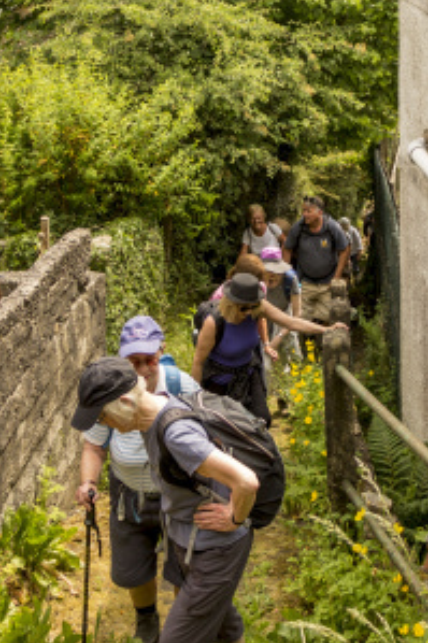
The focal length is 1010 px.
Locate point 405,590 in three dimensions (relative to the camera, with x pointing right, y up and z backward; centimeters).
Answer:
(86, -120, -450)

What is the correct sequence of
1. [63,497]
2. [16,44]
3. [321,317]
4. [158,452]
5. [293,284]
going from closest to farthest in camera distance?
1. [158,452]
2. [63,497]
3. [293,284]
4. [321,317]
5. [16,44]

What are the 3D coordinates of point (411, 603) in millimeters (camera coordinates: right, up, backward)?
(882, -1254, -4483)

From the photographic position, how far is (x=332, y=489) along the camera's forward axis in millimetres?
5708

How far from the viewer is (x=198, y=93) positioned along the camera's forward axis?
12.7 metres

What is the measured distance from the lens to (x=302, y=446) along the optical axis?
6.81 m

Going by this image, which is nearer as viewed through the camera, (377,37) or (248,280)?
(248,280)

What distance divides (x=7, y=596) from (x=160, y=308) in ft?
20.0

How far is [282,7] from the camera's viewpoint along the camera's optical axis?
54.3 feet

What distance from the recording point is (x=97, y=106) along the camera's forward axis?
10.0 metres

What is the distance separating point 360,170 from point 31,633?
14365mm

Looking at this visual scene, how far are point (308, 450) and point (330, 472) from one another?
114 cm

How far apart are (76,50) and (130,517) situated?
356 inches

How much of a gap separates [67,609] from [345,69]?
514 inches

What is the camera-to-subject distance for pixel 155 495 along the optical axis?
465 centimetres

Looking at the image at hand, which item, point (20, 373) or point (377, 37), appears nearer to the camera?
point (20, 373)

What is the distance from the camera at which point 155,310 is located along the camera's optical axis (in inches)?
420

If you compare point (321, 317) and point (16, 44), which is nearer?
point (321, 317)

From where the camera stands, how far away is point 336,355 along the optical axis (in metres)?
5.52

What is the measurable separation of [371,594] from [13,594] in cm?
186

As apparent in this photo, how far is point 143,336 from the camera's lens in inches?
177

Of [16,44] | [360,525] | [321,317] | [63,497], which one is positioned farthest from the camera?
[16,44]

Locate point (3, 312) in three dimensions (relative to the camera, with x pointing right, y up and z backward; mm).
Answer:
(-1130, 49, -5541)
